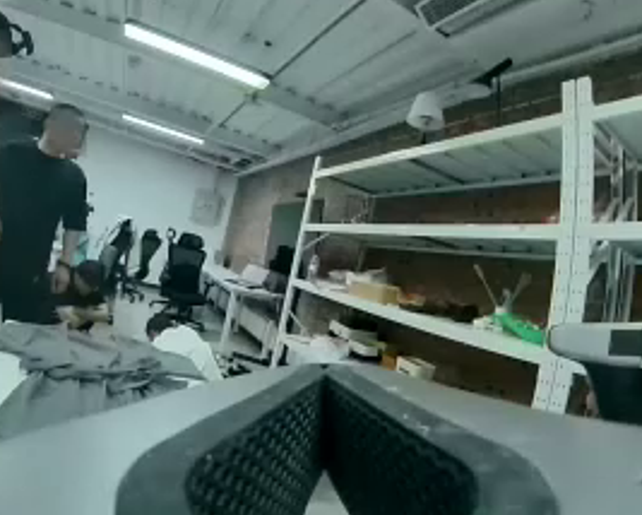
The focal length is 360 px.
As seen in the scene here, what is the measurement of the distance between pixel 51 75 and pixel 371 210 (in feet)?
15.638

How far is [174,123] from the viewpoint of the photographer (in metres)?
4.882

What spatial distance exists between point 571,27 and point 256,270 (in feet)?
12.322

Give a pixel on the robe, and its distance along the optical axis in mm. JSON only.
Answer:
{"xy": [70, 354], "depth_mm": 872}

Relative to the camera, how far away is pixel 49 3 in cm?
233.6

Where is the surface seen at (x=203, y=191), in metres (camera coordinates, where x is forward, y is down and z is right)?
(6.350, -1.168, -2.151)

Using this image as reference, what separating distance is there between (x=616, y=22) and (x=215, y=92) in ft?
13.157

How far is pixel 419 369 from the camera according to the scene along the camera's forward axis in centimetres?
194.6

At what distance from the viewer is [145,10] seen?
246.1cm

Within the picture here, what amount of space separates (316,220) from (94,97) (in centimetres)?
396.0

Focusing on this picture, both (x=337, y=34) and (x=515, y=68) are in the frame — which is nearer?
(x=515, y=68)

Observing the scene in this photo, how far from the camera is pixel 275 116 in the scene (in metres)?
4.480

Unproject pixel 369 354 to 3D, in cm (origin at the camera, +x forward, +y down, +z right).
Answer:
(237.6, 64.0, 31.1)

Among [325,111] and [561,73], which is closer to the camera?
[561,73]

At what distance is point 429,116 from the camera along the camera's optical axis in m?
1.894

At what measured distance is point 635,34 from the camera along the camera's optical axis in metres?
1.294

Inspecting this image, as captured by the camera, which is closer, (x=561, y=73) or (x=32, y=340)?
(x=32, y=340)

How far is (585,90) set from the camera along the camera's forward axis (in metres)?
1.060
